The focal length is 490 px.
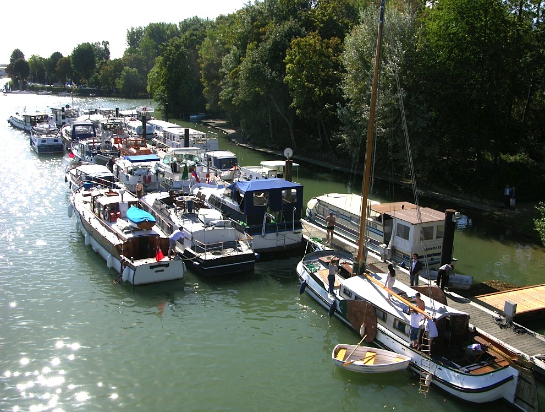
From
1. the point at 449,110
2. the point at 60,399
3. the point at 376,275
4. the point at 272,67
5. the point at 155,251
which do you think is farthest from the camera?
the point at 272,67

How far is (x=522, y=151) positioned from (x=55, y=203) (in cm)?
3832

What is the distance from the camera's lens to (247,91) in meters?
58.9

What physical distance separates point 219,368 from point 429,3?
54469 mm

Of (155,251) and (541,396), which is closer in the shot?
(541,396)

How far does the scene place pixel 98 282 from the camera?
2406cm

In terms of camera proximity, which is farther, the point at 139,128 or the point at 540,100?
the point at 139,128

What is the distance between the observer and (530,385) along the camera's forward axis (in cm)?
1498

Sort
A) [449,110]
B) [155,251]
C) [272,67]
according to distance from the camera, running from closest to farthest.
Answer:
[155,251] < [449,110] < [272,67]

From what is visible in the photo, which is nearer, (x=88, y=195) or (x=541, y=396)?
(x=541, y=396)

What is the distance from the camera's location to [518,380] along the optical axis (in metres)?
15.2

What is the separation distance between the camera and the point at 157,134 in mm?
59875

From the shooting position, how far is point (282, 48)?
192 feet

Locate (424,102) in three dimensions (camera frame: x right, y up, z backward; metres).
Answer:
(11.69, 7.94, -38.00)

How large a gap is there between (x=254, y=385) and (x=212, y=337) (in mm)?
3442

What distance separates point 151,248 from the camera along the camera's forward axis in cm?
2480

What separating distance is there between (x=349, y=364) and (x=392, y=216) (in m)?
10.1

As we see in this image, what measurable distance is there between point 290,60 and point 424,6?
17.2 metres

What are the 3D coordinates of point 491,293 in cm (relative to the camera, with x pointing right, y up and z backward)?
(978, -389, -2200)

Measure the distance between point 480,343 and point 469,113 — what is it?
84.3 feet

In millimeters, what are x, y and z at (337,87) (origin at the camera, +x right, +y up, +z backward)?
(6570, 11842, -49531)

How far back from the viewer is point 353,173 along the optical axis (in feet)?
159

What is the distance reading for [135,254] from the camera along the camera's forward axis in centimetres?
2453
